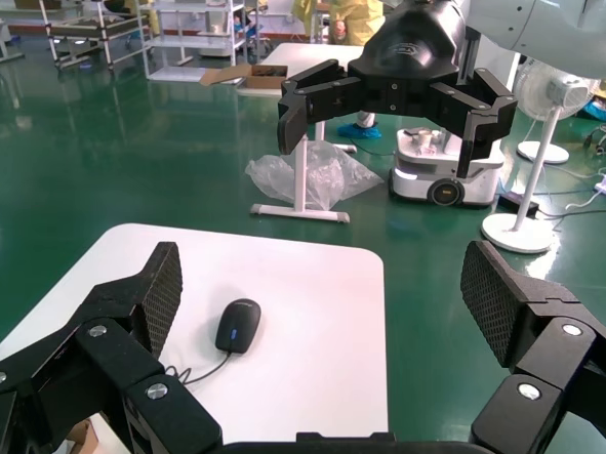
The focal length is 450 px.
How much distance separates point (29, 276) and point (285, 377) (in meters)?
1.622

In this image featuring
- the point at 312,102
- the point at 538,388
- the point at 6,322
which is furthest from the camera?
the point at 6,322

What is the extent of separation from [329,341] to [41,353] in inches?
23.93

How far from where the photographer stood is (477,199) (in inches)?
83.24

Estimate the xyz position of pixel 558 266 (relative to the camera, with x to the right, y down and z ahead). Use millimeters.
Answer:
(997, 157, 1749)

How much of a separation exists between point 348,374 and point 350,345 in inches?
2.08

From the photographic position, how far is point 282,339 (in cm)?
67.8

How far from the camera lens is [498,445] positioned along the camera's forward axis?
0.242 ft

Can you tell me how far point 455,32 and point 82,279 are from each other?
71.3cm

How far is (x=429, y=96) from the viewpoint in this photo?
31.0 centimetres

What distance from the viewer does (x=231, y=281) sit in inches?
30.91

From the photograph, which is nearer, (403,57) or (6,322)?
(403,57)

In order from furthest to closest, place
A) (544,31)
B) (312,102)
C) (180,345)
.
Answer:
(180,345) → (544,31) → (312,102)

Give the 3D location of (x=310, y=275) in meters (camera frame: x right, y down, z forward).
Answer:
(0.013, 0.088, 0.812)

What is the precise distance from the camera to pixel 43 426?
0.316 feet

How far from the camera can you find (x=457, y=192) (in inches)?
82.13

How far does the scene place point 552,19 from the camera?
467 millimetres

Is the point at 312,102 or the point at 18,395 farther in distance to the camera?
the point at 312,102

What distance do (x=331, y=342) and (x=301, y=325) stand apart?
57mm

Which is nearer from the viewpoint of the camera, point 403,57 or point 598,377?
point 598,377

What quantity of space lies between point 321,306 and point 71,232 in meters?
1.753

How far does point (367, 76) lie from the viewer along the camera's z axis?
315 mm

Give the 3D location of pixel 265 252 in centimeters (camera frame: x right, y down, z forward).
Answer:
(-7.3, 4.9, 85.9)
